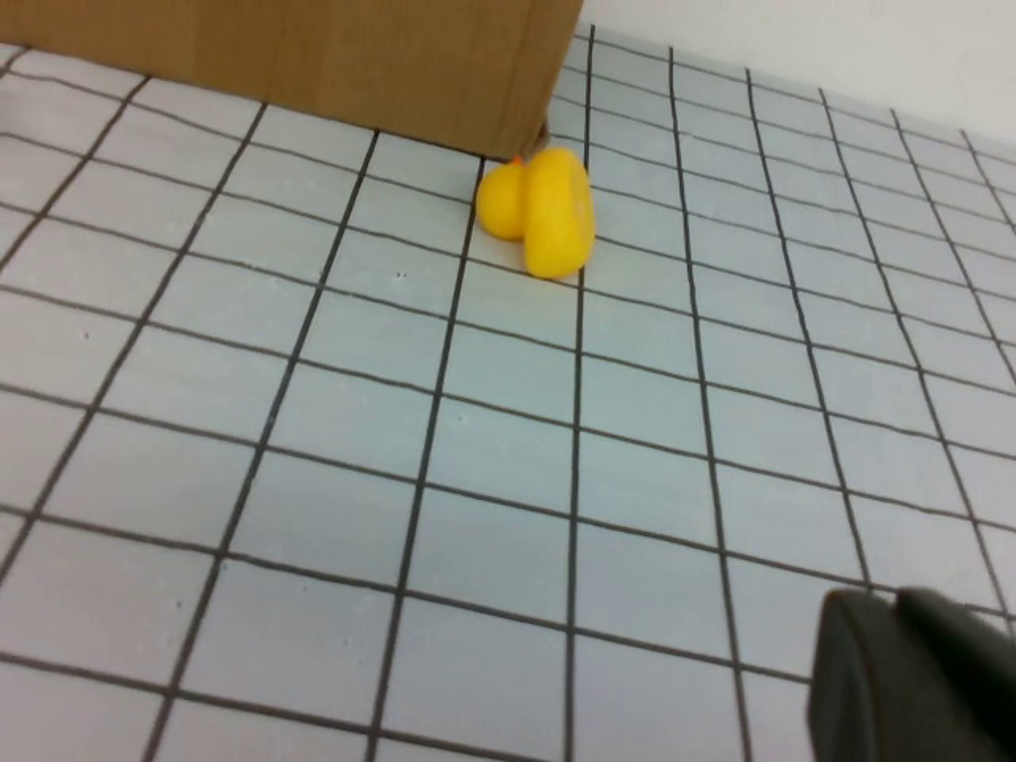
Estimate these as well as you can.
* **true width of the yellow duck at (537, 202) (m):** 0.043
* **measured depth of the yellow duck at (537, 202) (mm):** 364
